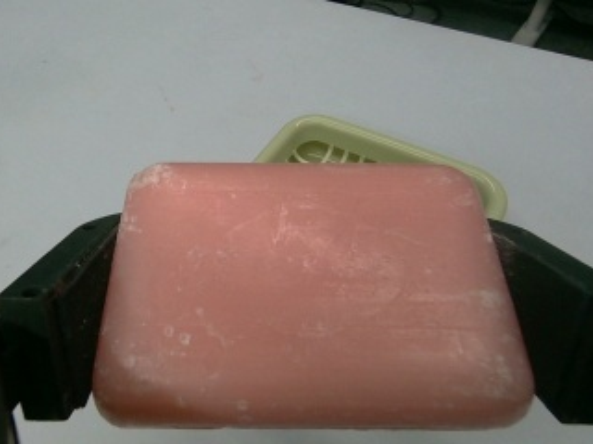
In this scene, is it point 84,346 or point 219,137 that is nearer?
point 84,346

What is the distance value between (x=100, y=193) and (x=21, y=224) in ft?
0.175

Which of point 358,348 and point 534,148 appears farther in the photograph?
point 534,148

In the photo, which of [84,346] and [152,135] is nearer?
[84,346]

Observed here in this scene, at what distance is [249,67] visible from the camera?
320 mm

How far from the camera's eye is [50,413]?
6.4 cm

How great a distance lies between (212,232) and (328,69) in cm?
26.8

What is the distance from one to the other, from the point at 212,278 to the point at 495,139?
9.54 inches

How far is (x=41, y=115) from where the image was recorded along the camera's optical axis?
30.5cm

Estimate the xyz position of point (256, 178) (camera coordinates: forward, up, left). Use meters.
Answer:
(0.082, 0.009, 0.008)

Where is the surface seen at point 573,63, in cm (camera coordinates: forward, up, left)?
(29.8, 11.1, -19.3)

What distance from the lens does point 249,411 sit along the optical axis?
6.3 cm

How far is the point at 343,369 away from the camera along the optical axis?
0.066m

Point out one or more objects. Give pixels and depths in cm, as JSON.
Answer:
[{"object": "pink soap", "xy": [314, 296], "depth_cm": 7.1}]

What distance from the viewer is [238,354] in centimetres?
6.5

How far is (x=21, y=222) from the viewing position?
0.244m

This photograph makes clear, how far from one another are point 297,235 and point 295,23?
1.078 feet

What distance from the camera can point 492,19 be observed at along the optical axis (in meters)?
1.485
